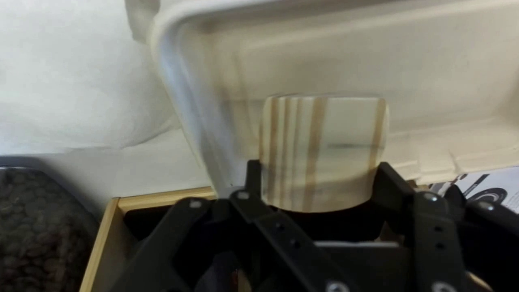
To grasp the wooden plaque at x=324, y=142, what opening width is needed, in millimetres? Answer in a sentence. Measured across, the wooden plaque at x=324, y=142 comes to 65 mm.
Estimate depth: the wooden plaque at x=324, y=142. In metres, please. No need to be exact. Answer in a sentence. In this image, the depth of the wooden plaque at x=324, y=142 is roughly 0.16 m.
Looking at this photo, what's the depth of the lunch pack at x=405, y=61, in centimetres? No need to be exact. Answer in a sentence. From the lens, the lunch pack at x=405, y=61 is about 18 cm away.
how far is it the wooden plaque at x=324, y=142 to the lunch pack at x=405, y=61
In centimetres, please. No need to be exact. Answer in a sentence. Measured in 3D, the distance from the wooden plaque at x=324, y=142 to the lunch pack at x=405, y=61 is 8 cm.
